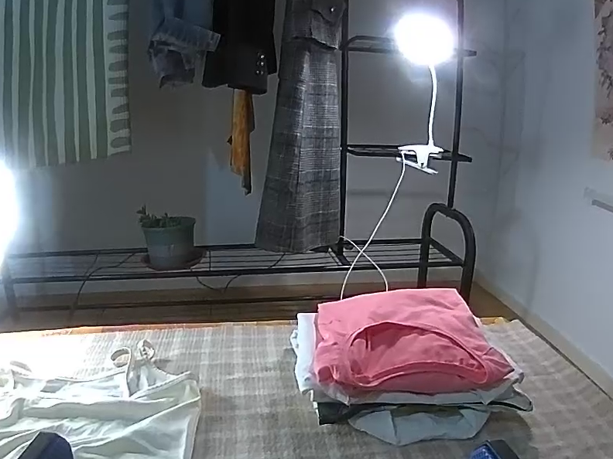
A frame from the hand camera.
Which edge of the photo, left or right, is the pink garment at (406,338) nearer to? right
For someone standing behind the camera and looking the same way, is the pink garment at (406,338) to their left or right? right
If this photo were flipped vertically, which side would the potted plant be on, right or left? left
